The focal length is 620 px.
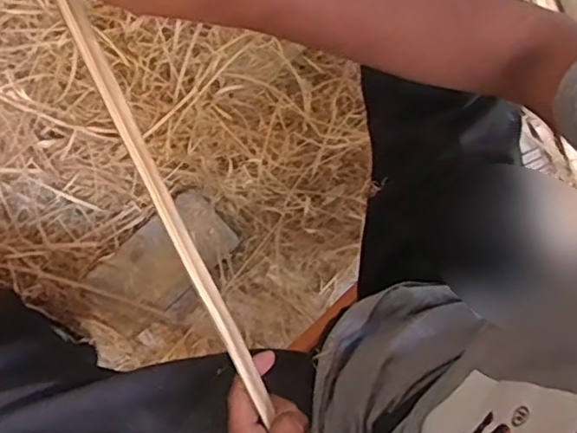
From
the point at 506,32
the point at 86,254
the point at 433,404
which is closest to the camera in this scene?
the point at 506,32

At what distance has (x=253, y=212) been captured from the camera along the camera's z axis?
0.907 meters

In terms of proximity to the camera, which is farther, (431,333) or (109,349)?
(109,349)

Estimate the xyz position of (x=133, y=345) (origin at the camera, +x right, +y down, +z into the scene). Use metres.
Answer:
(-0.227, 0.190, 0.901)

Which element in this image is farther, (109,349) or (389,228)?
(109,349)

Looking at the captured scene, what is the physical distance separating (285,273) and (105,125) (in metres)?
0.336

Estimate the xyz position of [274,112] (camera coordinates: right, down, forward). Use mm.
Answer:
(-20, -149, 876)

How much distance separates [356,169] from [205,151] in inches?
8.87

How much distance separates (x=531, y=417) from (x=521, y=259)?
212 mm

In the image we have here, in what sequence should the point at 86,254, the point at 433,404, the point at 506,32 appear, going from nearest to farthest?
the point at 506,32 → the point at 433,404 → the point at 86,254

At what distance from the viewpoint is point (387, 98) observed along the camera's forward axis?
1.850 feet

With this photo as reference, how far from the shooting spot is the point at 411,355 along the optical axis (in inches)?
20.69

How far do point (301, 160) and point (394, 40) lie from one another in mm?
464

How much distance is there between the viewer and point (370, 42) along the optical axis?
0.438 metres

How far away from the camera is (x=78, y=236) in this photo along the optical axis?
2.900 ft

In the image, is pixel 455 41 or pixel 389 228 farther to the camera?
pixel 389 228

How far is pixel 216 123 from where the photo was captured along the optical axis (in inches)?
34.28

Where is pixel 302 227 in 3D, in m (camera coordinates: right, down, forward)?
(0.021, 0.016, 0.904)

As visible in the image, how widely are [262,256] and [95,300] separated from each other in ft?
0.800

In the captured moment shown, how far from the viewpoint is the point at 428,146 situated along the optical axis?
21.92 inches

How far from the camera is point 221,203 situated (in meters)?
0.896

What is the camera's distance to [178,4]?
0.420 metres

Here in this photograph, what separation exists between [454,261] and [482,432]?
0.661ft
